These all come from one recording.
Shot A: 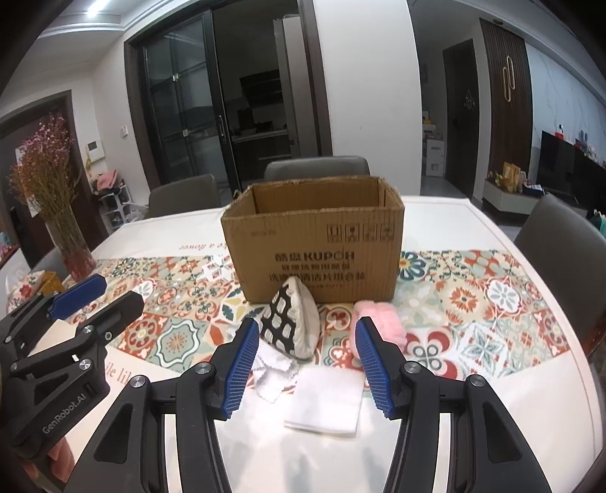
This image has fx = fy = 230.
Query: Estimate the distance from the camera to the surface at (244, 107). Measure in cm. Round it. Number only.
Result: 302
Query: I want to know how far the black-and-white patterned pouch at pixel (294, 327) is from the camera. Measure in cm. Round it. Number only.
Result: 27
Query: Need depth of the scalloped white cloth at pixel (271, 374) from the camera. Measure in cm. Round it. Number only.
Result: 26
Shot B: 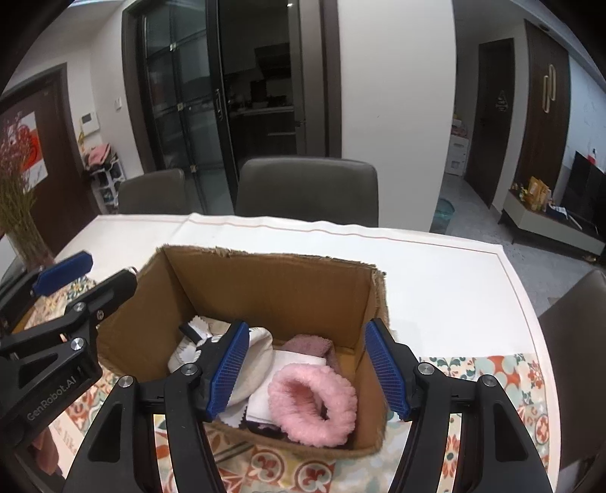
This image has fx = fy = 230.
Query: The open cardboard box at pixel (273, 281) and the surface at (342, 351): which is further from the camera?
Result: surface at (342, 351)
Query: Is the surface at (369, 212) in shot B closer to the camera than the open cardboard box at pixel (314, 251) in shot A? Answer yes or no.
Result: no
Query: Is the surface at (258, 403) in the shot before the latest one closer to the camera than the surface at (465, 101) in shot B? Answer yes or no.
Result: yes
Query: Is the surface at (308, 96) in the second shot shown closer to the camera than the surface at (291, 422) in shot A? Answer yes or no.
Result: no
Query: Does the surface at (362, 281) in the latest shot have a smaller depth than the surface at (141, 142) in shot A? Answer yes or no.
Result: yes
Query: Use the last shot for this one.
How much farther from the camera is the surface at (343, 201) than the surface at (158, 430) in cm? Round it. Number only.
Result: 36
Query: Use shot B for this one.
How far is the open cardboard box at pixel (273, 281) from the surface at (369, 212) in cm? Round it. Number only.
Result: 39
